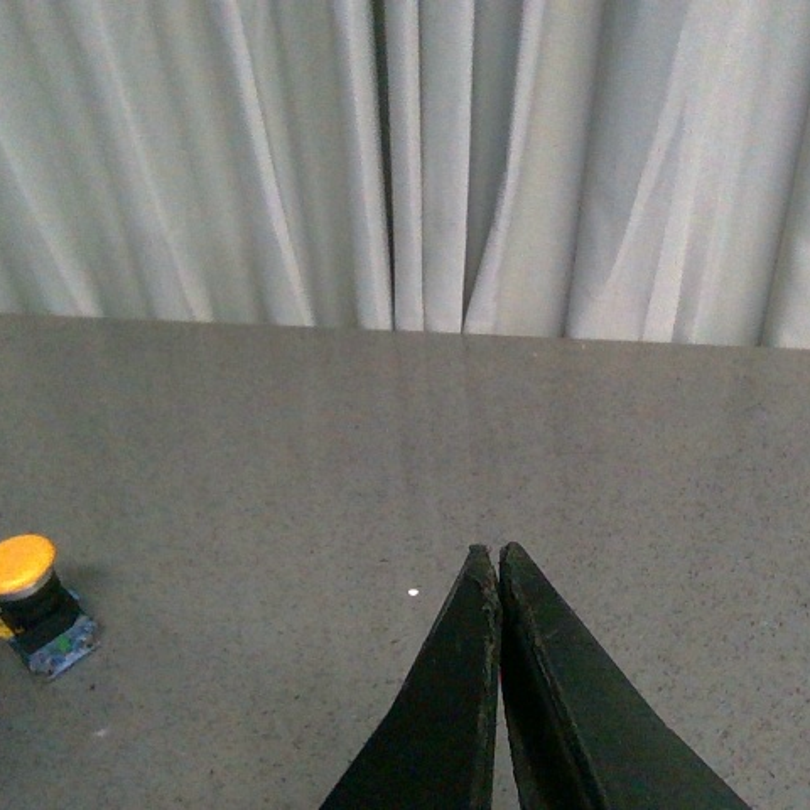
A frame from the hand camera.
Q1. in gripper frame, up/down to the yellow dome near <12, 566>?
A1. down: 16.4 cm

Q2. The yellow dome near <12, 566>: left or right of the hand?
A2. left

Q3. How far in front of the tool tip does the yellow dome near <12, 566> sit along the approach axis, ignoring sideways offset?
A3. ~17.4 cm

